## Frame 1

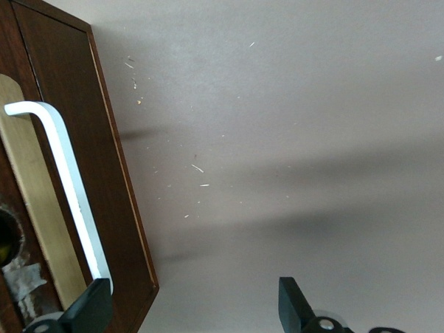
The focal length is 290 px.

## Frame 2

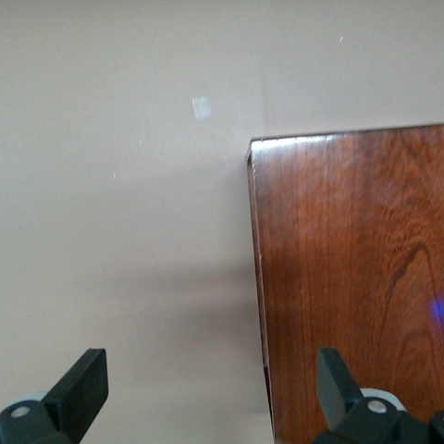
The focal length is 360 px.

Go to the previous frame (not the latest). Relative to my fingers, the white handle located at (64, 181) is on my left.
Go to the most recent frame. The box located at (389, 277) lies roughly 0.248 m from the fingertips.
